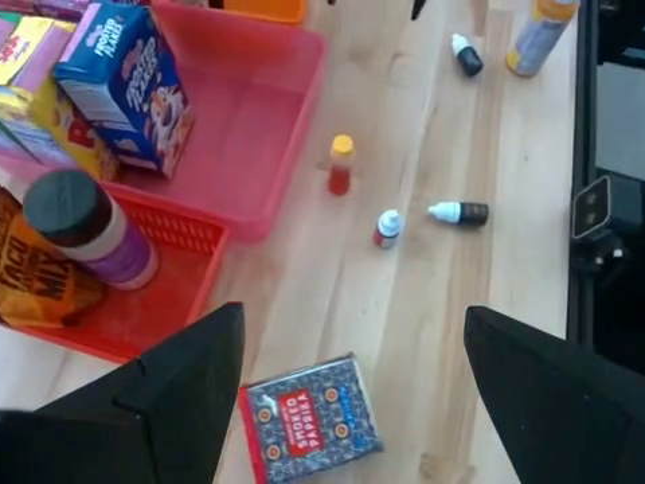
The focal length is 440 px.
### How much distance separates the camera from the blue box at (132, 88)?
The camera is 30.5cm from the blue box at (132, 88).

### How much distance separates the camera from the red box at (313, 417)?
The camera is 27.7cm from the red box at (313, 417).

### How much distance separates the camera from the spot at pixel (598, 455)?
The camera is 6.4cm from the spot at pixel (598, 455).

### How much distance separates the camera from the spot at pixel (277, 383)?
The camera is 28.4cm from the spot at pixel (277, 383).

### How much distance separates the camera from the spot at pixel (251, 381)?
The camera is 32.6cm from the spot at pixel (251, 381).

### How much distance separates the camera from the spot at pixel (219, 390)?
The camera is 8.6cm from the spot at pixel (219, 390).

